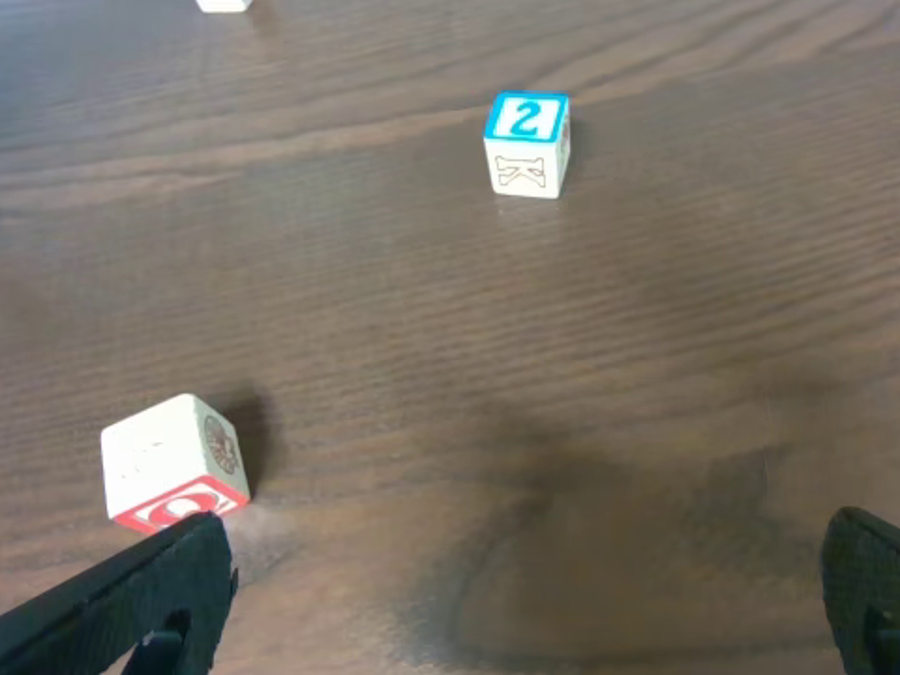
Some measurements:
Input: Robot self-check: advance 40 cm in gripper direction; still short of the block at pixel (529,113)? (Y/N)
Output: N
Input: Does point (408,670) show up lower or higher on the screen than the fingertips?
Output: lower
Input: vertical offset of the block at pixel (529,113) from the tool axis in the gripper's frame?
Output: up 5.1 cm
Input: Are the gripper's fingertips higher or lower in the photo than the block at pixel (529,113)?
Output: lower
